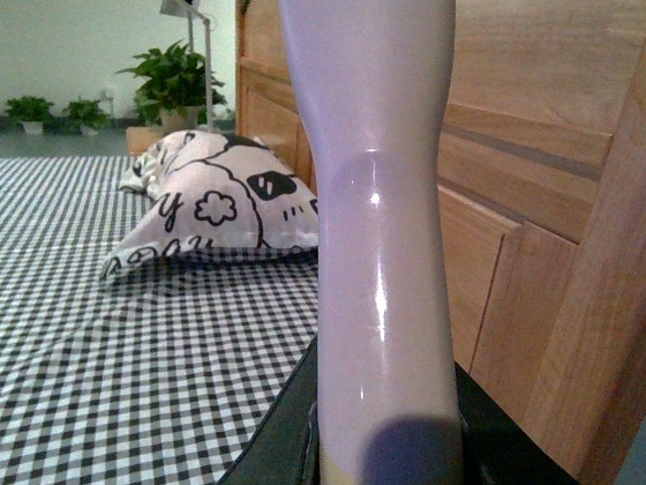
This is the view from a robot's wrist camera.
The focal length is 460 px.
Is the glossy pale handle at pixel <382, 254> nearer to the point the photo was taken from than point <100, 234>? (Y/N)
Y
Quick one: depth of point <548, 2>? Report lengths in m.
0.386 meters or so.
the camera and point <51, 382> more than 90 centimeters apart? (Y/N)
N
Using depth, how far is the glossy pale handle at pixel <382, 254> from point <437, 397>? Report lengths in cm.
Approximately 2.4 centimeters.
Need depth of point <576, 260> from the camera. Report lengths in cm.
35.5 centimeters, roughly.
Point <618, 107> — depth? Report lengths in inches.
Looks like 12.6 inches.
